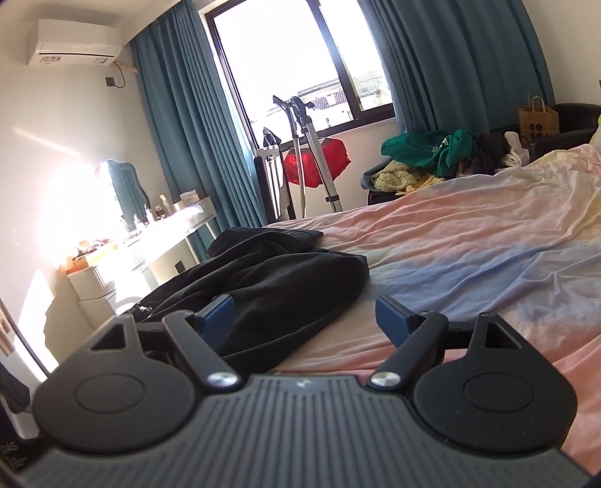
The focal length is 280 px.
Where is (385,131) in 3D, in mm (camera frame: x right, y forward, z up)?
(564, 1853, 720)

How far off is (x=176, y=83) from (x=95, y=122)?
2.483 ft

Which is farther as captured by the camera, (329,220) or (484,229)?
(329,220)

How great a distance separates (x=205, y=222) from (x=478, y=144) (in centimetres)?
189.5

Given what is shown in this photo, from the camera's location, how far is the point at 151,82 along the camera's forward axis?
6.266 ft

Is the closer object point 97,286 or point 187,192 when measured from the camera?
point 97,286

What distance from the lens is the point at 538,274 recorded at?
12.67 inches

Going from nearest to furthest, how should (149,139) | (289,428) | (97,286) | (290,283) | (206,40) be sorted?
(289,428) → (290,283) → (97,286) → (206,40) → (149,139)

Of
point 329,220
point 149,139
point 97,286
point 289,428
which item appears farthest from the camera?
point 149,139

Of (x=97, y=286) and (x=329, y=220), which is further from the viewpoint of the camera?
(x=97, y=286)

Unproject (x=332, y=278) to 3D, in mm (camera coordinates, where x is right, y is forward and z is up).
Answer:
(44, 466, -77)

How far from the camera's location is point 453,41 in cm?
136.4

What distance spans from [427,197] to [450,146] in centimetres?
81.0

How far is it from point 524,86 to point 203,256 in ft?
9.733

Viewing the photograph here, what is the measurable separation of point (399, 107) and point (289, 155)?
788mm

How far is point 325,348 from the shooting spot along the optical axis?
14.26 inches

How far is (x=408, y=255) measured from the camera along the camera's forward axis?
0.552m

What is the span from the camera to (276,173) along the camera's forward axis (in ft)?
4.781

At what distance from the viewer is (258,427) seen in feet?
0.138

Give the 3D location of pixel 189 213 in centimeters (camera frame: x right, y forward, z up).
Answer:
(-83.0, 186.3, 13.6)

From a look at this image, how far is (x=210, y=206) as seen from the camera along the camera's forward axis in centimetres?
210.0

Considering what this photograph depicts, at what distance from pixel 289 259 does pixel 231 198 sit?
1731mm

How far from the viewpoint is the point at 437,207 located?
0.675m
